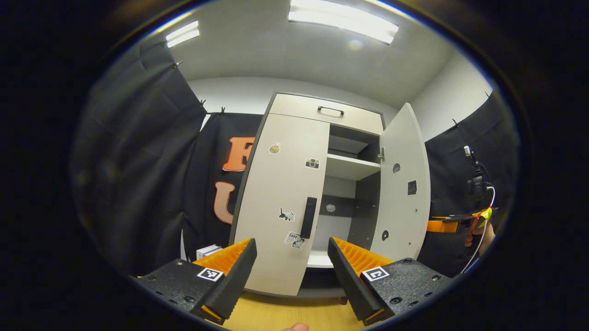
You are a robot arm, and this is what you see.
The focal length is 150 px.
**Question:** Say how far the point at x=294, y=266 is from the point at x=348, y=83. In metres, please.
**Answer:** About 2.39 meters.

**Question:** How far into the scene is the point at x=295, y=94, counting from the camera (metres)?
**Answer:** About 0.64 meters.

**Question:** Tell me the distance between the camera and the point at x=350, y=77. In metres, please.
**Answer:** About 1.62 meters.

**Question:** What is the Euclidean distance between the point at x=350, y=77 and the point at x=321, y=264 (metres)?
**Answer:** About 2.34 meters.

